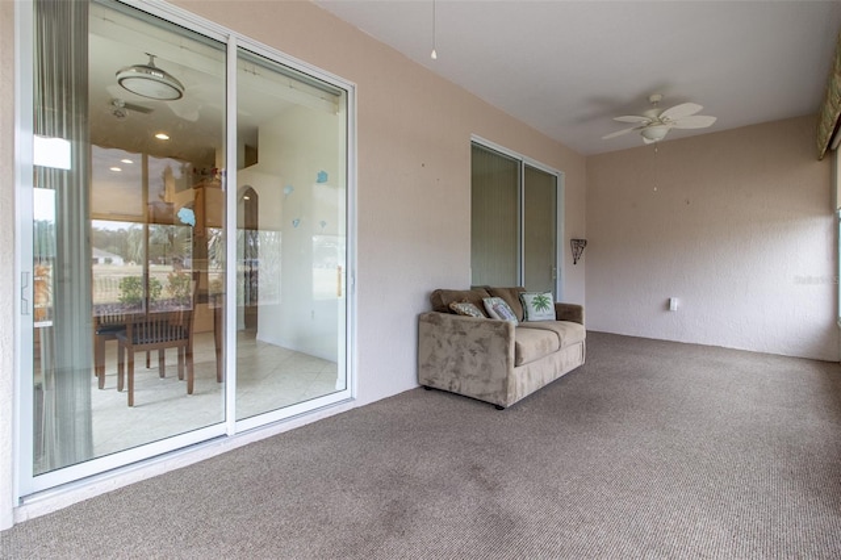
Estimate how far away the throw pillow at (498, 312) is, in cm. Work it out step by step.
Edge pixels: (483, 298), (517, 324)
Real size ≈ 42.1 cm
Size in pixels = √((517 - 483)² + (324 - 298)²) = 43 px
Focal length ≈ 380 px
Distance = focal length × real size / size in pixels = 380 × 42.1 / 43 = 372.0 cm
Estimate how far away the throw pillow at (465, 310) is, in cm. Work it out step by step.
Edge pixels: (448, 306), (483, 312)
Real size ≈ 30.7 cm
Size in pixels = √((483 - 448)² + (312 - 306)²) = 36 px
Distance = focal length × real size / size in pixels = 380 × 30.7 / 36 = 324.1 cm
